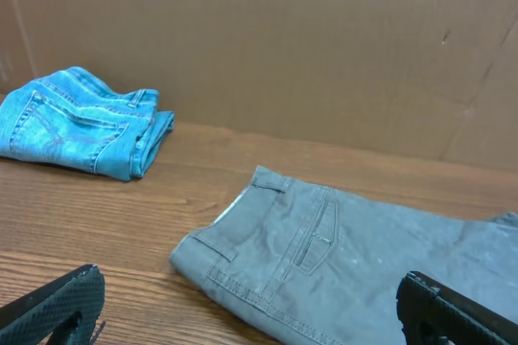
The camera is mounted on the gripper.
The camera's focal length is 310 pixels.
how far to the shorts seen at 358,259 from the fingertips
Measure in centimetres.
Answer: 27.6 cm.
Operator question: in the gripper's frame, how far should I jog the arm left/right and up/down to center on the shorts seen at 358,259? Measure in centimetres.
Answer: Right 11.4 cm and down 16.1 cm.
